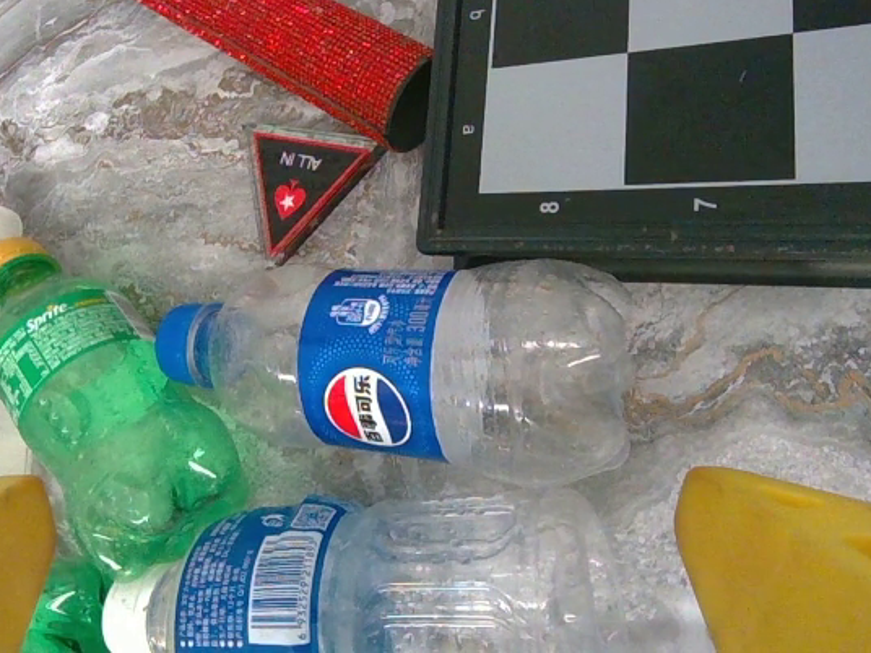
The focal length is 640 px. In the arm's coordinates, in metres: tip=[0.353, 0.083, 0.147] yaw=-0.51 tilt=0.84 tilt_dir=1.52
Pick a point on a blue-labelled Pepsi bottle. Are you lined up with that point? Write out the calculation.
Blue-labelled Pepsi bottle: pixel (454, 377)
Spot straight below the gripper: (506, 479)
Error right in the image ≈ -0.007 m
Error up in the image ≈ 0.026 m
Image right, in the arm's axes = (cos(yaw), sin(yaw)) = (cos(-0.51), sin(-0.51)) = (0.873, -0.488)
Image up, in the arm's axes = (-sin(yaw), cos(yaw)) = (0.488, 0.873)
Move = error right × image right + error up × image up = -0.007 × (0.873, -0.488) + 0.026 × (0.488, 0.873) = (0.007, 0.026) m
Goal = tip + move = (0.353, 0.083) + (0.007, 0.026) = (0.360, 0.109) m
Distance to move = √(0.007² + 0.026²) = 0.027 m
Lined up (within 0.02 m)? 0.027 ≥ 0.02, so no
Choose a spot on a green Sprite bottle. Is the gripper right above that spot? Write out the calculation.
Green Sprite bottle: pixel (106, 416)
Spot straight below the gripper: (506, 479)
Error right in the image ≈ -0.134 m
Error up in the image ≈ 0.021 m
Image right, in the arm's axes = (cos(yaw), sin(yaw)) = (cos(-0.51), sin(-0.51)) = (0.873, -0.488)
Image up, in the arm's axes = (-sin(yaw), cos(yaw)) = (0.488, 0.873)
Move = error right × image right + error up × image up = -0.134 × (0.873, -0.488) + 0.021 × (0.488, 0.873) = (-0.107, 0.084) m
Goal = tip + move = (0.353, 0.083) + (-0.107, 0.084) = (0.246, 0.167) m
Distance to move = √((-0.107)² + 0.084²) = 0.136 m
Lined up (within 0.02 m)? 0.136 ≥ 0.02, so no
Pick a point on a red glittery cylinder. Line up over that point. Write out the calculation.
Red glittery cylinder: pixel (244, 12)
Spot straight below the gripper: (506, 479)
Error right in the image ≈ -0.090 m
Error up in the image ≈ 0.178 m
Image right, in the arm's axes = (cos(yaw), sin(yaw)) = (cos(-0.51), sin(-0.51)) = (0.873, -0.488)
Image up, in the arm's axes = (-sin(yaw), cos(yaw)) = (0.488, 0.873)
Move = error right × image right + error up × image up = -0.090 × (0.873, -0.488) + 0.178 × (0.488, 0.873) = (0.008, 0.199) m
Goal = tip + move = (0.353, 0.083) + (0.008, 0.199) = (0.361, 0.282) m
Distance to move = √(0.008² + 0.199²) = 0.199 m
Lined up before the move (within 0.02 m)? 0.199 ≥ 0.02, so no
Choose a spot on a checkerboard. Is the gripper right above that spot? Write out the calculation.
Checkerboard: pixel (667, 52)
Spot straight below the gripper: (506, 479)
Error right in the image ≈ 0.054 m
Error up in the image ≈ 0.112 m
Image right, in the arm's axes = (cos(yaw), sin(yaw)) = (cos(-0.51), sin(-0.51)) = (0.873, -0.488)
Image up, in the arm's axes = (-sin(yaw), cos(yaw)) = (0.488, 0.873)
Move = error right × image right + error up × image up = 0.054 × (0.873, -0.488) + 0.112 × (0.488, 0.873) = (0.102, 0.071) m
Goal = tip + move = (0.353, 0.083) + (0.102, 0.071) = (0.455, 0.154) m
Distance to move = √(0.102² + 0.071²) = 0.124 m
Lined up (within 0.02 m)? 0.124 ≥ 0.02, so no
